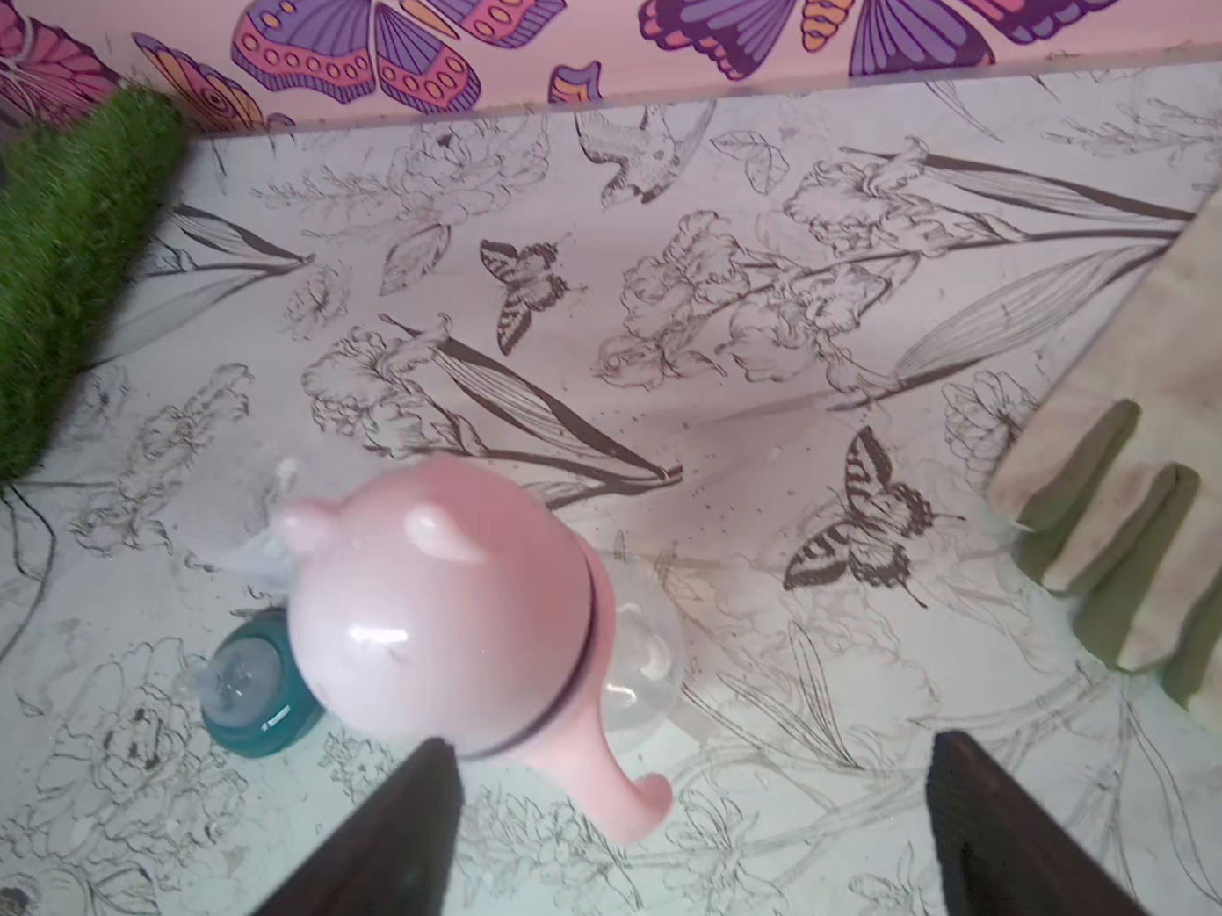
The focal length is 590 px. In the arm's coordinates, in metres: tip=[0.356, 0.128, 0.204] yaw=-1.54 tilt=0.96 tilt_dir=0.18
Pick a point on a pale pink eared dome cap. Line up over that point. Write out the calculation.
Pale pink eared dome cap: at (447, 611)
Spot straight below the gripper: (781, 768)
Gap right in the picture ≈ -0.061 m
Gap up in the picture ≈ 0.029 m
Picture right, in the arm's axes = (cos(yaw), sin(yaw)) = (cos(-1.54), sin(-1.54)) = (0.031, -1.000)
Picture up, in the arm's axes = (-sin(yaw), cos(yaw)) = (1.000, 0.031)
Move = gap right * picture right + gap up * picture up = -0.061 * (0.031, -1.000) + 0.029 * (1.000, 0.031) = (0.027, 0.062) m
Target = tip + move = (0.356, 0.128) + (0.027, 0.062) = (0.383, 0.190) m
Length of the move = sqrt(0.027^2 + 0.062^2) = 0.068 m
Lined up before moving (within 0.02 m)? 0.068 >= 0.02, so no
